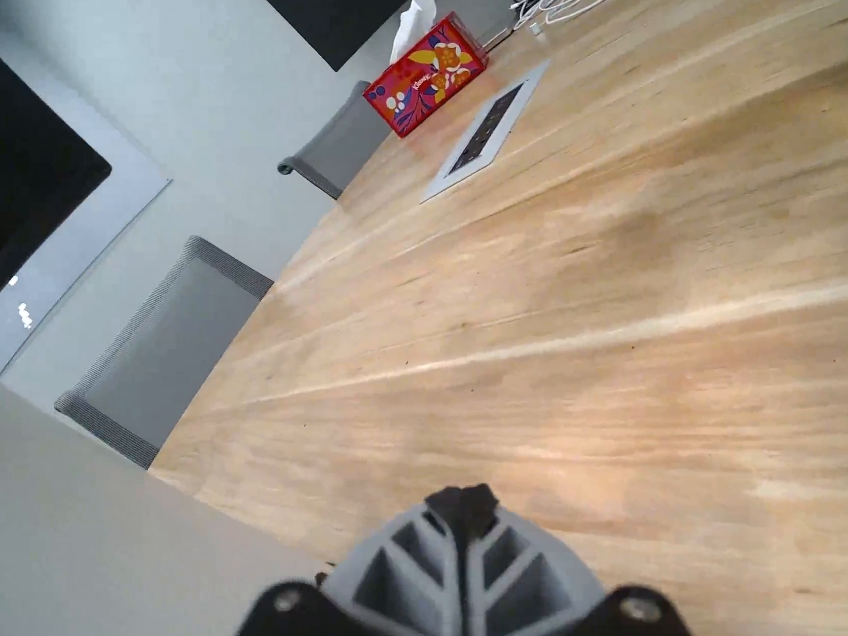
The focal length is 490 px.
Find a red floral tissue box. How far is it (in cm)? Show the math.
Position in the image: (447, 60)
Endpoints: (380, 114), (471, 37)
Apparent span = √((471 - 380)² + (114 - 37)²) = 119 px
Physical span ≈ 23.5 cm
Depth = focal length · physical span / apparent span = 490 · 23.5 / 119 = 96.8 cm
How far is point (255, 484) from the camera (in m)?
0.391
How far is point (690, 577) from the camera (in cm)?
13.7
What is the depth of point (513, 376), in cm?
25.2
